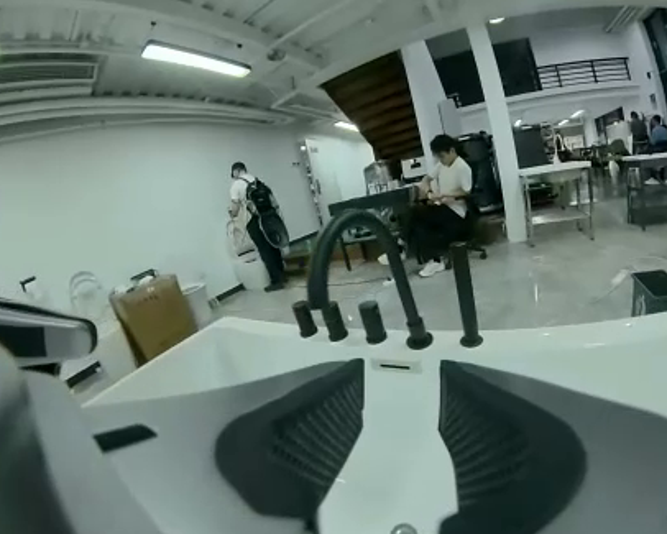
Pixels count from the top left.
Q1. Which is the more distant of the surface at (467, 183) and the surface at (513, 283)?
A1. the surface at (467, 183)

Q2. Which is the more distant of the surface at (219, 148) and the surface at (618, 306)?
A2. the surface at (219, 148)

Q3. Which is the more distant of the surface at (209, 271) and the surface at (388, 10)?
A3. the surface at (209, 271)

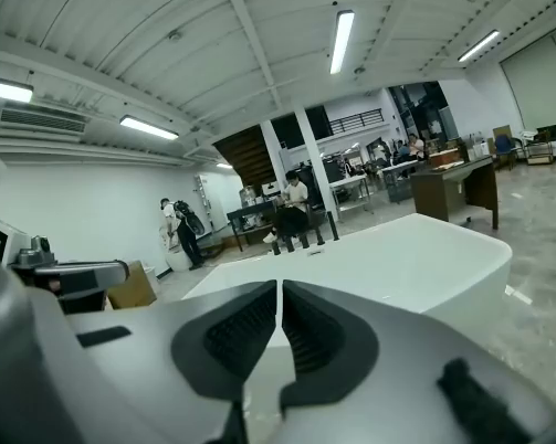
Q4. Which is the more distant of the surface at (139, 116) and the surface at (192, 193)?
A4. the surface at (192, 193)

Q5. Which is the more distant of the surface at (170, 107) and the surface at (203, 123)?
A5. the surface at (203, 123)

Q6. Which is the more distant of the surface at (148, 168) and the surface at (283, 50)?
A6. the surface at (148, 168)

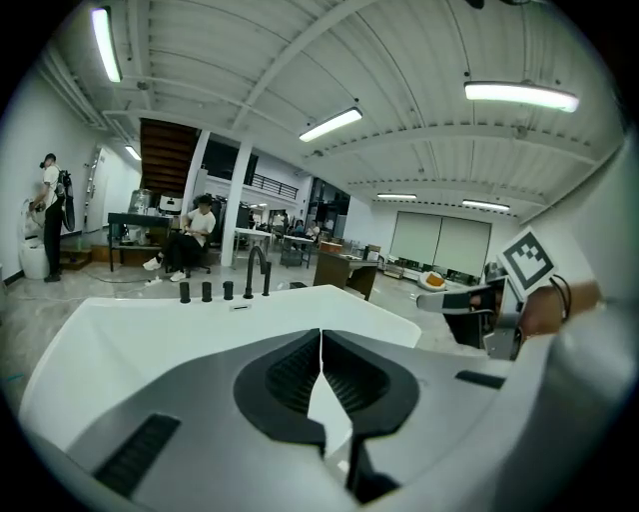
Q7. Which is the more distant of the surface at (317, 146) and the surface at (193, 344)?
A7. the surface at (317, 146)

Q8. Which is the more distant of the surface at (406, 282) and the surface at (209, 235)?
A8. the surface at (406, 282)

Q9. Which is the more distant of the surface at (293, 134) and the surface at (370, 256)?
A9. the surface at (293, 134)

